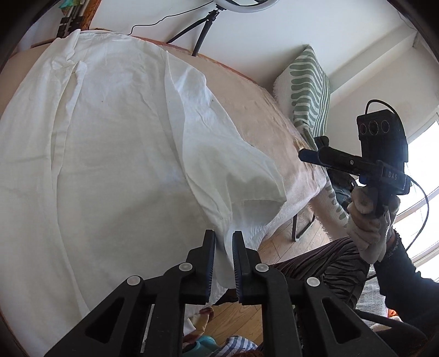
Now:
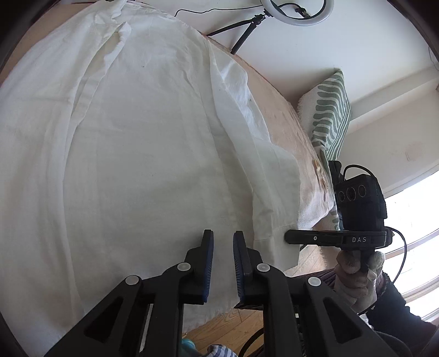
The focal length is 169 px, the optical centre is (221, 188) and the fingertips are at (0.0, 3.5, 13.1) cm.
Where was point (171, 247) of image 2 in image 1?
[149, 252]
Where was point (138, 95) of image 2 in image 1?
[101, 131]
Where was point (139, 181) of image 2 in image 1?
[113, 205]
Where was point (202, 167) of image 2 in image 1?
[165, 181]
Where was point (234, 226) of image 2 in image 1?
[201, 225]
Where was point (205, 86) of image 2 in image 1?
[163, 101]
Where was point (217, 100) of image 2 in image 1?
[170, 115]
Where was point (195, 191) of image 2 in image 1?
[161, 203]
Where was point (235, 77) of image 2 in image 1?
[193, 82]
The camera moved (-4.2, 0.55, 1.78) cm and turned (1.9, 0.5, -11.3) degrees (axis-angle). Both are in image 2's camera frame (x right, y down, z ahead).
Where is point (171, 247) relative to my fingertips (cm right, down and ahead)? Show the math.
Same point in image 1: (149, 252)
Lens distortion: too large to triangulate
Estimated depth ≈ 11.4 cm
Right of the camera ≈ -3.7 cm
Down from the camera ≈ 4.3 cm
Offset = (right, down, depth) - fingertips = (-3.7, 4.3, 11.4) - (0.0, 3.5, 13.1) = (-3.7, 0.8, -1.7) cm
If I closed now, would that point be between the fingertips? maybe
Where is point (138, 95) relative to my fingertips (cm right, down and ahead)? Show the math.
Same point in image 1: (101, 131)
Lens distortion: too large to triangulate
Estimated depth ≈ 13.0 cm
Right of the camera ≈ -8.0 cm
Down from the camera ≈ -8.9 cm
Offset = (right, down, depth) - fingertips = (-8.0, -8.9, 13.0) - (0.0, 3.5, 13.1) = (-8.0, -12.4, -0.1) cm
If I closed now, would that point be between the fingertips? no
